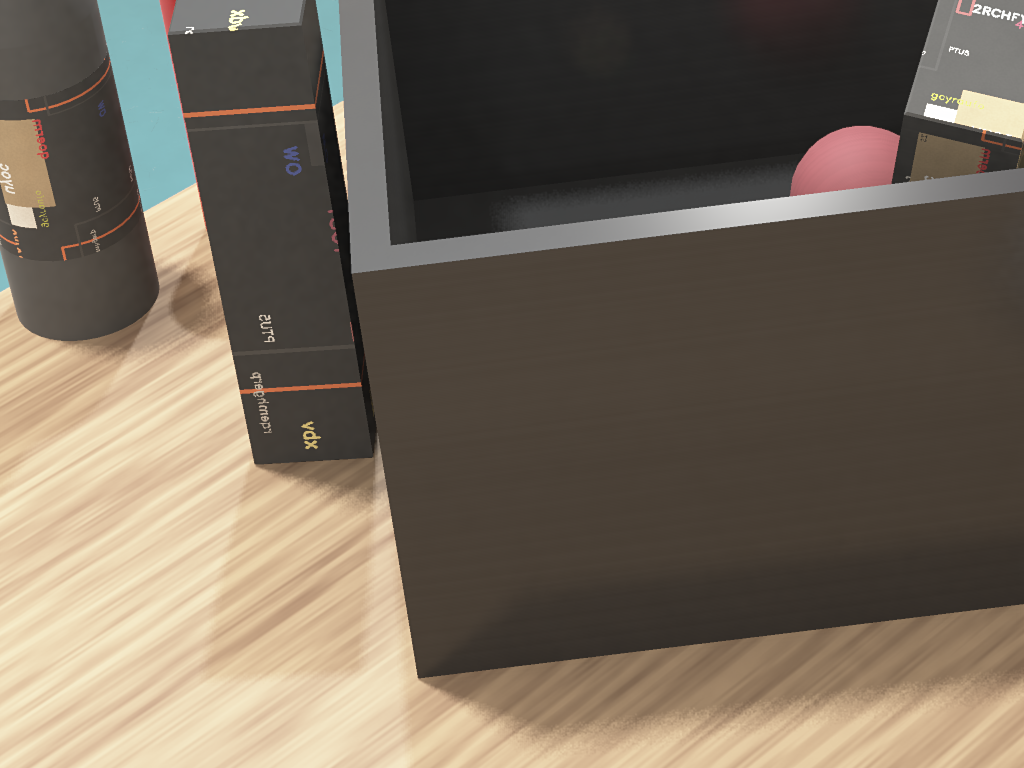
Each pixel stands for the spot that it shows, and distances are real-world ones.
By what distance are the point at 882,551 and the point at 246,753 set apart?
0.222 meters

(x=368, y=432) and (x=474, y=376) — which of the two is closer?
(x=474, y=376)

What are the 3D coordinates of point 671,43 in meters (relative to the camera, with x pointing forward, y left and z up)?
(1.079, -0.066, 0.140)

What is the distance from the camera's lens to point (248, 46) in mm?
877

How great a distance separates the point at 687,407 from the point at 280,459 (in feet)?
0.708

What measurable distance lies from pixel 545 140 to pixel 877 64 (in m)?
0.142

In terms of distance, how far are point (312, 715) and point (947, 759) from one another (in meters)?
0.212

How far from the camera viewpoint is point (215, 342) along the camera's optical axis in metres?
1.055

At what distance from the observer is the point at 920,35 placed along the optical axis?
3.562ft

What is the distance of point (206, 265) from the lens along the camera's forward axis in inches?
43.28

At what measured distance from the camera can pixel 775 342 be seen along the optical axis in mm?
815

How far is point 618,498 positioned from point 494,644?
0.074 m

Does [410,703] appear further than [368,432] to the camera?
No

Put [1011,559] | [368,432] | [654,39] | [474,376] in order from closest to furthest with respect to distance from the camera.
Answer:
[474,376]
[1011,559]
[368,432]
[654,39]

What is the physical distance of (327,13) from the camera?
3.165m

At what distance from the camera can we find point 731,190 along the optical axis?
110.0 cm

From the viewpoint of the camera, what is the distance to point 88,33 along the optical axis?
0.998m

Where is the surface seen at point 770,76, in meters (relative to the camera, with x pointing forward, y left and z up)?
(1.092, -0.108, 0.128)

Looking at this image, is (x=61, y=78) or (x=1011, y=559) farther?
(x=61, y=78)

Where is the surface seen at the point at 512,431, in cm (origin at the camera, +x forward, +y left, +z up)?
(82.8, 0.0, -1.5)

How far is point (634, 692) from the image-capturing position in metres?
0.876

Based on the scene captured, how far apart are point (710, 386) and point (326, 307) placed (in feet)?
0.587

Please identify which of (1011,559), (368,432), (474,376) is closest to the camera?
(474,376)
